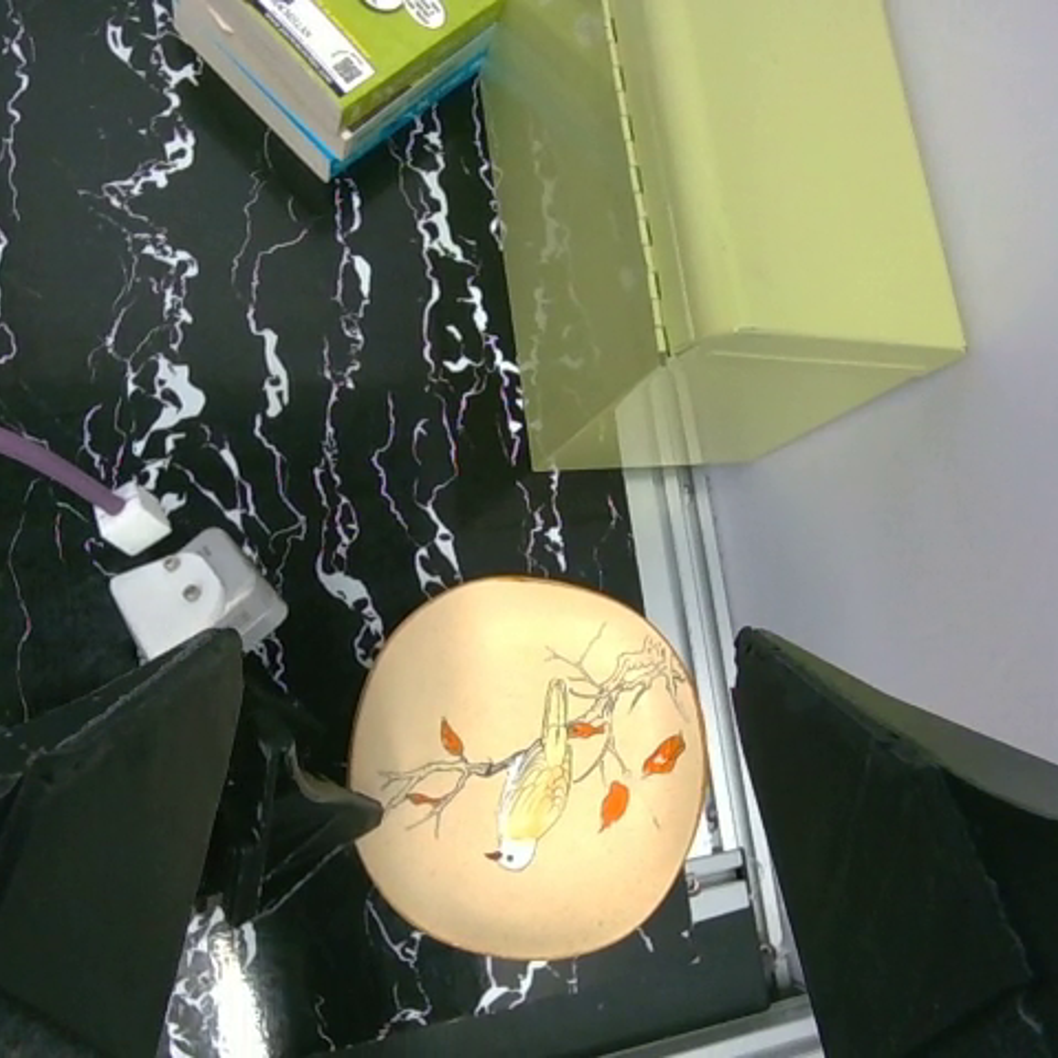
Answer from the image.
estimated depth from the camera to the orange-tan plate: 478 mm
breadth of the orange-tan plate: 198 mm
